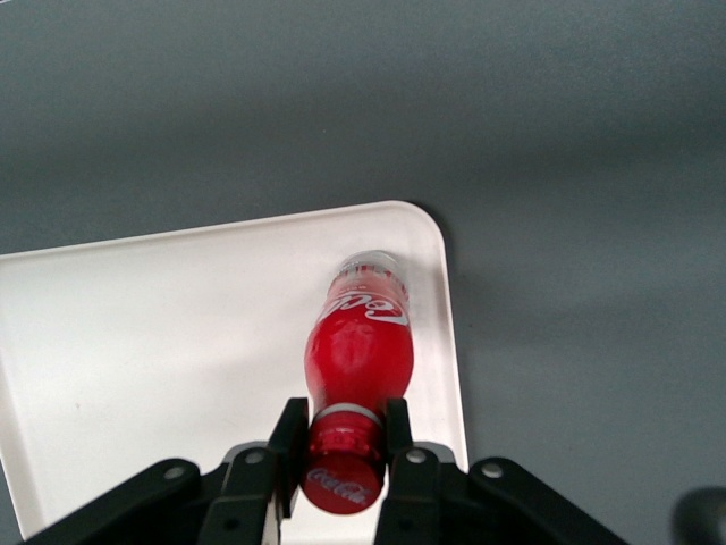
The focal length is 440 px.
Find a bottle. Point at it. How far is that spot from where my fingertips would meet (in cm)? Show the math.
Where the fingertips would meet: at (340, 423), depth: about 15.5 cm
Bottle: at (360, 352), depth: about 16.9 cm
Ahead = object depth - fingertip depth = 16.9 - 15.5 = 1.4 cm
Right of the fingertips: about 0.7 cm
Down from the fingertips: about -2.3 cm
Straight-line distance = sqrt(ahead^2 + right^2 + down^2) = sqrt(1.4^2 + 0.7^2 + (-2.3)^2) = 2.8 cm
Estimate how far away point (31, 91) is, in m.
0.311
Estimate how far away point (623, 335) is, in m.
0.298
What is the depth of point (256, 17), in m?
0.287
